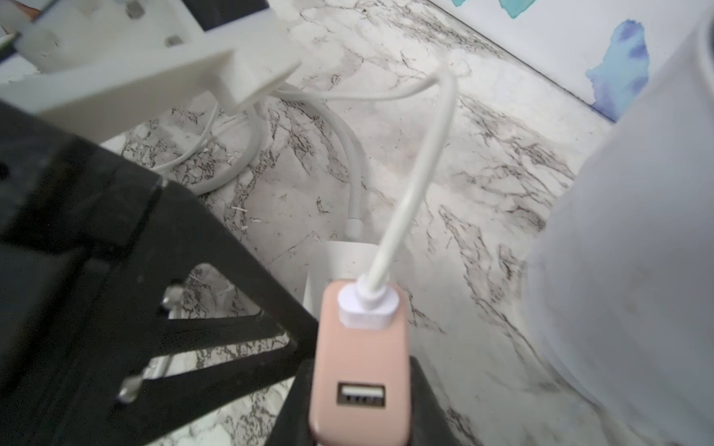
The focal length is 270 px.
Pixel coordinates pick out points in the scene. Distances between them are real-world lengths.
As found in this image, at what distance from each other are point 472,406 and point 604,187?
104 mm

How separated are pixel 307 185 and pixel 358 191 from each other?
0.04 meters

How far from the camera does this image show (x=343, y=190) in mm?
187

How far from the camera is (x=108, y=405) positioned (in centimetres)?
6.0

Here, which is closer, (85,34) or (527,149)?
(85,34)

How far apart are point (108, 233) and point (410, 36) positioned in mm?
305

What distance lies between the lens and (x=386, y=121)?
0.22 meters

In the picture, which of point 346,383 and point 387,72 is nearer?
point 346,383

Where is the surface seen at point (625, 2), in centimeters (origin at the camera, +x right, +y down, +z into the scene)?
(20.7, -15.9, 21.1)

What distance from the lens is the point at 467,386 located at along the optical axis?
0.439 ft

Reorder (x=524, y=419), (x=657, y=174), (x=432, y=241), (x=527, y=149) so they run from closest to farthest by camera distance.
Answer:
(x=657, y=174) < (x=524, y=419) < (x=432, y=241) < (x=527, y=149)

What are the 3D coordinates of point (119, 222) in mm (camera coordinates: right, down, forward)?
(-55, 0, 61)

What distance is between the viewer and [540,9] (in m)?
0.26

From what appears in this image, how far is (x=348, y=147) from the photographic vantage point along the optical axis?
20.6 centimetres

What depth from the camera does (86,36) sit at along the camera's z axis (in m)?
0.08

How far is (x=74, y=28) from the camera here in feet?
0.27

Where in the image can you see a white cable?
(415, 182)

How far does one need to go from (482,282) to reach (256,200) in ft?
0.49
